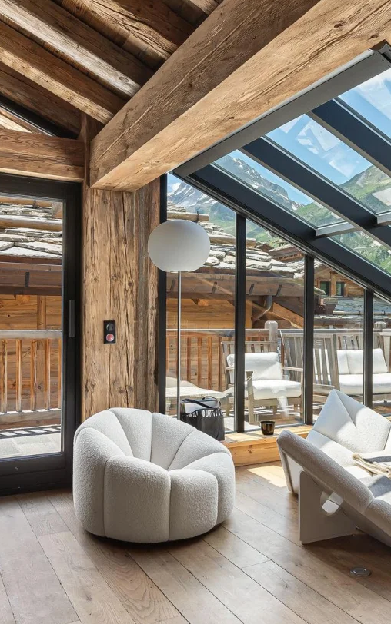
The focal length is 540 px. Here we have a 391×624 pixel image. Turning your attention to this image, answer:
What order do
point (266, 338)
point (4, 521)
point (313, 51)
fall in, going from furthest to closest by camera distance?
point (266, 338)
point (4, 521)
point (313, 51)

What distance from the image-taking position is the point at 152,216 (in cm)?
431

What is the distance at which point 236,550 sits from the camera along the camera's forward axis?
2.83 m

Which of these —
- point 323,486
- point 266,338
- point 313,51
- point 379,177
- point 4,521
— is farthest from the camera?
point 266,338

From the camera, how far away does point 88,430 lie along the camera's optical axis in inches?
127

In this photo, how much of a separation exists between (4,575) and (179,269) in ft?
7.04

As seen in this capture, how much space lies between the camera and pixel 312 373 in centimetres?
522

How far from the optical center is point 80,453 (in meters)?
3.09

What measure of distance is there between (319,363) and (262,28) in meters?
3.75

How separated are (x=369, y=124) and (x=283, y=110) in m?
0.69

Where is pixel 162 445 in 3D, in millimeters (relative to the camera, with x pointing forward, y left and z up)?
(3599, 223, -895)

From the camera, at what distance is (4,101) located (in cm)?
407

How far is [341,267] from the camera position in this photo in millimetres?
5279

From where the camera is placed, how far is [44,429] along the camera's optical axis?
4101 millimetres

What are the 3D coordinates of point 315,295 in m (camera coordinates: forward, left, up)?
(5.20, -1.17, 0.16)

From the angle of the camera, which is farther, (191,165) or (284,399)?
(284,399)

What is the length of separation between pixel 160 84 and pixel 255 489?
2743 mm

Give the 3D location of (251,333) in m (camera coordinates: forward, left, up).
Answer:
(4.85, -0.50, -0.20)

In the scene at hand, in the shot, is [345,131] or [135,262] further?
[135,262]

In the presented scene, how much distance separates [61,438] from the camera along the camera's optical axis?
404cm

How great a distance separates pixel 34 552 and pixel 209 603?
1060mm

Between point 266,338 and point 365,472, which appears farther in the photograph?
point 266,338

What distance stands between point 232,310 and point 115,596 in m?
2.84
